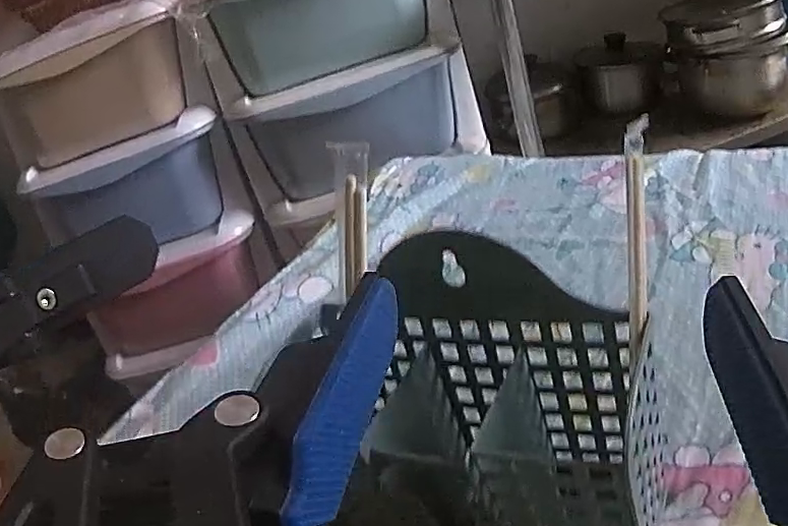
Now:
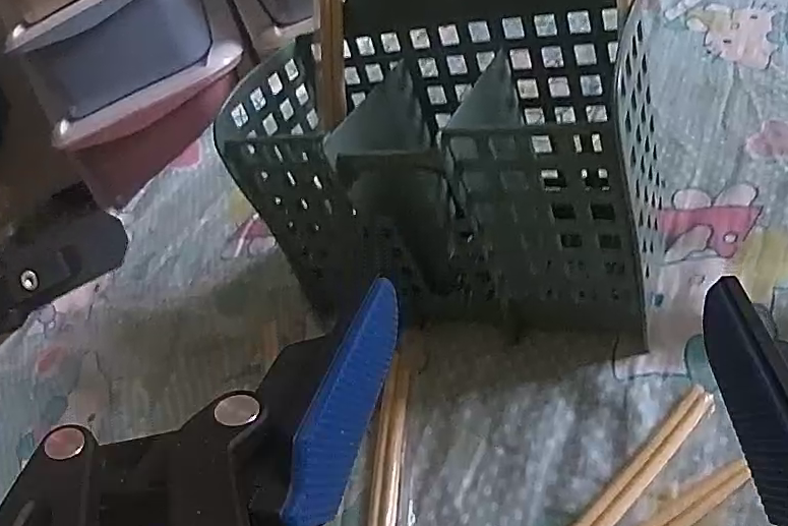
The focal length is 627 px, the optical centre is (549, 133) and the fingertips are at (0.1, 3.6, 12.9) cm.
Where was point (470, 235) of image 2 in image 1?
[491, 519]
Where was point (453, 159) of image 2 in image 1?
[479, 471]
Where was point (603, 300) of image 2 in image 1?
out of view
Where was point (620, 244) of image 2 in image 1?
[621, 515]
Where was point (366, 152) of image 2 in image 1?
[398, 452]
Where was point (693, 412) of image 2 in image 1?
out of view
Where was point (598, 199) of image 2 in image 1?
[599, 467]
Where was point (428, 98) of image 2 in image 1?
[449, 376]
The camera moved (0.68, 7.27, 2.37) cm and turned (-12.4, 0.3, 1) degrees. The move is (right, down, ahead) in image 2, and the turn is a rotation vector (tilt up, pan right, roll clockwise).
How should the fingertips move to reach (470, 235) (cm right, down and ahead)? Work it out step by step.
Match in image 1: (491, 519)
Lens distortion: too large to triangulate
Depth by eye ≈ 23.6 cm
Right of the camera = (x - centre x) · depth / focal length = (470 - 549) · 23.6 / 627 = -3.0 cm
Down from the camera = (y - centre y) · depth / focal length = (235 - 133) · 23.6 / 627 = 3.8 cm
Offset = (right, down, depth) - fingertips = (-3.0, 3.8, 23.6) - (0.1, 3.6, 12.9) = (-3.1, 0.2, 10.7) cm
Would closing now pinch that exact spot? no
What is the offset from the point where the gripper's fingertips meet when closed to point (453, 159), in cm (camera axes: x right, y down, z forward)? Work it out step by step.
Match in image 1: (479, 471)
Lens distortion: too large to triangulate
Depth by eye ≈ 21.3 cm
Right of the camera = (x - centre x) · depth / focal length = (453 - 549) · 21.3 / 627 = -3.3 cm
Down from the camera = (y - centre y) · depth / focal length = (159 - 133) · 21.3 / 627 = 0.9 cm
Offset = (right, down, depth) - fingertips = (-3.3, 0.9, 21.3) - (0.1, 3.6, 12.9) = (-3.4, -2.7, 8.4) cm
Would closing now pinch that exact spot? no
